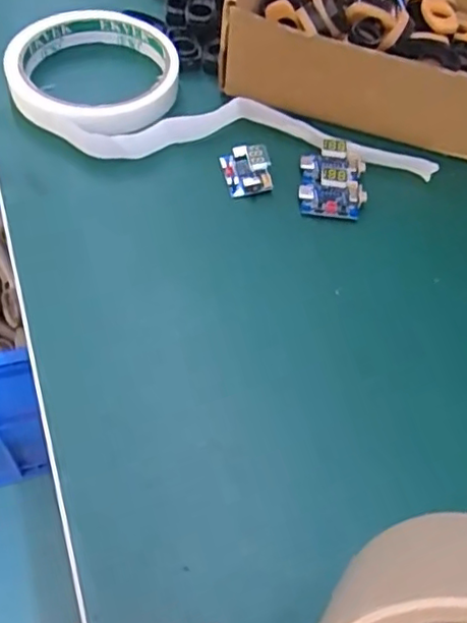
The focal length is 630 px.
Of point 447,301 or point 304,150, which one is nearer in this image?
point 447,301

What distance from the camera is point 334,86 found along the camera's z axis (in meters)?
0.328

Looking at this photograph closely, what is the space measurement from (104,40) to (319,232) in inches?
7.21

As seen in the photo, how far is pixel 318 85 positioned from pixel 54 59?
0.159 metres

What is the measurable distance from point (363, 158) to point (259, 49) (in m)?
0.079

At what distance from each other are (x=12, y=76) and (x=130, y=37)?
7.6cm

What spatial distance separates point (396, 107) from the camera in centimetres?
32.8

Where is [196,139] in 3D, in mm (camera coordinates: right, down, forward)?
(-20, -93, 341)

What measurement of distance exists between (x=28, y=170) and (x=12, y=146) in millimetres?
22

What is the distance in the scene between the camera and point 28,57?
0.347 m

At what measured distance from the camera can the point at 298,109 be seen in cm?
34.7

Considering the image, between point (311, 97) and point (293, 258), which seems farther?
point (311, 97)

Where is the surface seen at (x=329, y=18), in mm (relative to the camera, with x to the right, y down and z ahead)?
(55, -169, 358)

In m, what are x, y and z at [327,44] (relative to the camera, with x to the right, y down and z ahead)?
(0.047, -0.133, 0.310)

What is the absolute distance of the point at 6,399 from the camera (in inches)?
31.22

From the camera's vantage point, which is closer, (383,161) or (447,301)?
(447,301)

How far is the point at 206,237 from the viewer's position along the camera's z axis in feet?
1.015

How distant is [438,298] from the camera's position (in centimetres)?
29.1

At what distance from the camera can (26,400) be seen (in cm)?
80.7

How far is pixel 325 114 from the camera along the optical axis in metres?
0.345

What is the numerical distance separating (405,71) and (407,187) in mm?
59
